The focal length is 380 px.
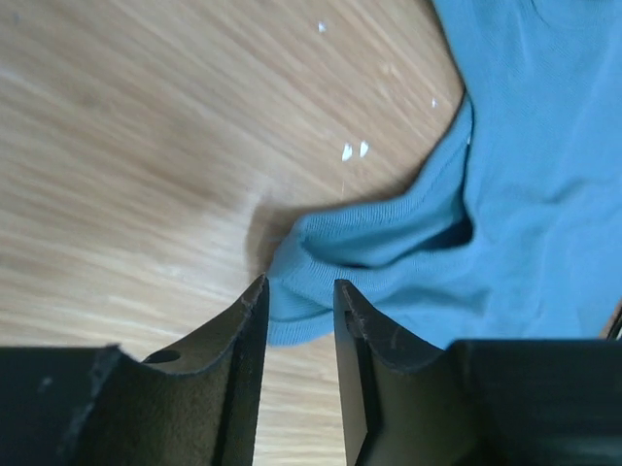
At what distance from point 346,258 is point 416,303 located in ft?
0.22

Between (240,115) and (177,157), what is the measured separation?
1.28 inches

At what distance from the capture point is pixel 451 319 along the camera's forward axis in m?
0.27

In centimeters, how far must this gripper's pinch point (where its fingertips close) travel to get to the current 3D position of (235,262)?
5.4

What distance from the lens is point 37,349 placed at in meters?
0.03

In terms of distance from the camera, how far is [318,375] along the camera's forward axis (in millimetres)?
254

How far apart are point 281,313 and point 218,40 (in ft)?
0.43

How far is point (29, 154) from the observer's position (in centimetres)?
13.4

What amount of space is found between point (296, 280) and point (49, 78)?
125mm

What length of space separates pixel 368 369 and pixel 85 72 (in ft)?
0.45

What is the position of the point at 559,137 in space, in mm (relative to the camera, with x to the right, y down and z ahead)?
(185, -73, 282)

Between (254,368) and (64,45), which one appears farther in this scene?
(64,45)

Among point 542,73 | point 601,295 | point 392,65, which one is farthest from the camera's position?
point 601,295

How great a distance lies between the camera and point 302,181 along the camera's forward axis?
19.1 cm

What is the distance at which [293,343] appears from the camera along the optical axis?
21.0cm

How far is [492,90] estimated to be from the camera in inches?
8.95

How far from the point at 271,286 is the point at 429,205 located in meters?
0.11

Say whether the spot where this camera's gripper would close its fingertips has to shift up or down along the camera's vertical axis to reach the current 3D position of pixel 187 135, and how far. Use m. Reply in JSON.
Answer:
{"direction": "up", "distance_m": 0.059}

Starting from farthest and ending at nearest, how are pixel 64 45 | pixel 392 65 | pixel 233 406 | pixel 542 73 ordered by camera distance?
pixel 542 73, pixel 392 65, pixel 64 45, pixel 233 406

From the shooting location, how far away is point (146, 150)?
15.1cm

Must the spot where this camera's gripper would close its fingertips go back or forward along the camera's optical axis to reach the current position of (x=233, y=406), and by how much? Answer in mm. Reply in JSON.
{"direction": "back", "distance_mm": 75}

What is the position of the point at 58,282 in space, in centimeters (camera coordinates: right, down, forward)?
(-10.3, 1.9, 15.4)

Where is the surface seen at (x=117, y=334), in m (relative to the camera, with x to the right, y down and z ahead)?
(-0.090, 0.046, 0.175)

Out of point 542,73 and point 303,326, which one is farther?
point 542,73

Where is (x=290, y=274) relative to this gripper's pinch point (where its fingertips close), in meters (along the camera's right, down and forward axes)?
(-0.007, 0.001, 0.034)

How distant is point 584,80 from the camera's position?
0.27m

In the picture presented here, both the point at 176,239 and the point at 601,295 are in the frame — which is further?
the point at 601,295
